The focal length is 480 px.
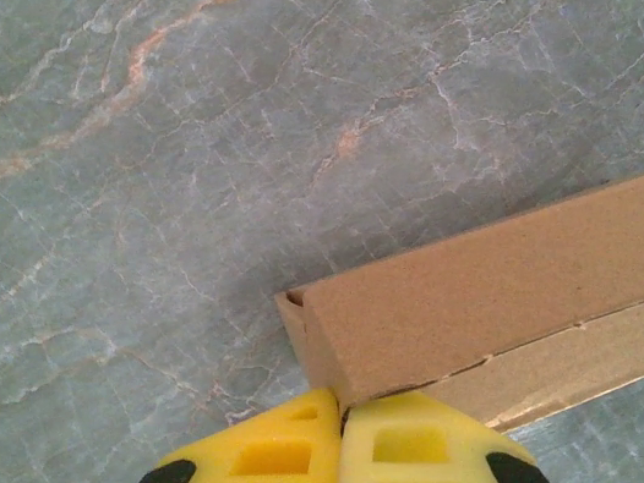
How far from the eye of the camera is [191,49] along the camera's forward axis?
0.807ft

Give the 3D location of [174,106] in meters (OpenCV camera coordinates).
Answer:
(-0.075, -0.069, 0.244)

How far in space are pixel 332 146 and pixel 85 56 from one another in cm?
13.2

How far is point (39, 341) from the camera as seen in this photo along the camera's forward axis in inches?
9.14

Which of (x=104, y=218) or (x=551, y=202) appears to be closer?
(x=104, y=218)

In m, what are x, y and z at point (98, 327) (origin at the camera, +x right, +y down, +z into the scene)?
(-0.108, 0.041, 0.236)

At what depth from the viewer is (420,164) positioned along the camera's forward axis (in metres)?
0.259

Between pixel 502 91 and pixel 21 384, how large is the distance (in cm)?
29.0

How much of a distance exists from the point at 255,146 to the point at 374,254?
0.084 metres

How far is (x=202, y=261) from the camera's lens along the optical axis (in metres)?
0.243

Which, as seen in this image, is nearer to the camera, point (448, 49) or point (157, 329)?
point (157, 329)

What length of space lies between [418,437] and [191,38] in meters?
0.236

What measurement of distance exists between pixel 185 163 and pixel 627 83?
0.854ft

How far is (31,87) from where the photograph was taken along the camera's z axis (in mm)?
235

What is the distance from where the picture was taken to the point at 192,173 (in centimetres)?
24.4

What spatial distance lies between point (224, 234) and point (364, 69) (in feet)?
0.380

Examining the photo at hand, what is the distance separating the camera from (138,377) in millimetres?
237

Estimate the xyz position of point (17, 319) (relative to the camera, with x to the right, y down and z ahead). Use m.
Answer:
(-0.144, 0.037, 0.231)

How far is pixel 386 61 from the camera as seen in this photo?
25.9cm

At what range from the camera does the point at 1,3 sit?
23.5cm

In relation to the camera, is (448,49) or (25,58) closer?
(25,58)
